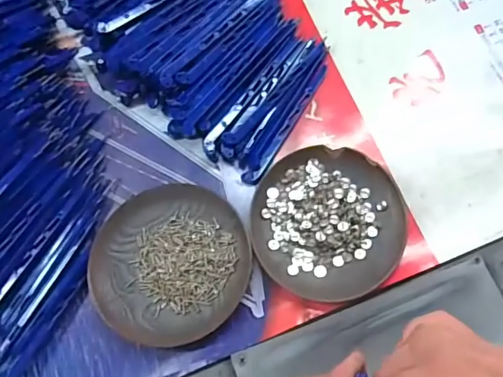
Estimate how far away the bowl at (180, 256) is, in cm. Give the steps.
Edges: (87, 265), (253, 265)
Actual span ≈ 12.4 cm
Span in pixels = 253 − 87 = 166 px
Focal length ≈ 470 px
Distance from the camera = focal length × actual span / span in pixels = 470 × 12.4 / 166 = 35.1 cm
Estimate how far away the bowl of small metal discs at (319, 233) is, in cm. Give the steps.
Edges: (249, 223), (407, 223)
Actual span ≈ 12.0 cm
Span in pixels = 407 − 249 = 158 px
Distance from the camera = focal length × actual span / span in pixels = 470 × 12.0 / 158 = 35.7 cm
